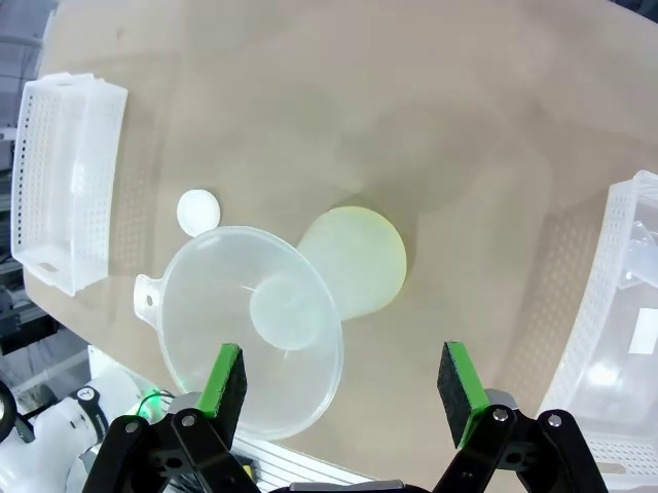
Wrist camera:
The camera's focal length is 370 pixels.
- Which is the more distant of the funnel at pixel <252, 329> and the spot at <441, 239>?
= spot at <441, 239>
- Report the depth value at the spot at <73, 319>. (Unit: cm) Leave out the unit.
= 53.0
- What distance is the spot at <626, 76> from the camera at in cm? Leave out the unit.
= 24.9
- which is deeper the spot at <308, 352> or the spot at <165, 28>
= spot at <165, 28>
- Find the depth of the spot at <629, 289>. (Unit: cm) Leave out the unit.
= 28.1
- how far away is the spot at <399, 390> from the camera in this shot
(Unit: cm) Leave out the unit.
= 37.0
- Report the point-to-point distance between the spot at <629, 289> and the funnel at pixel <252, 329>. (Unit: cm) Leave out the unit.
= 34.9
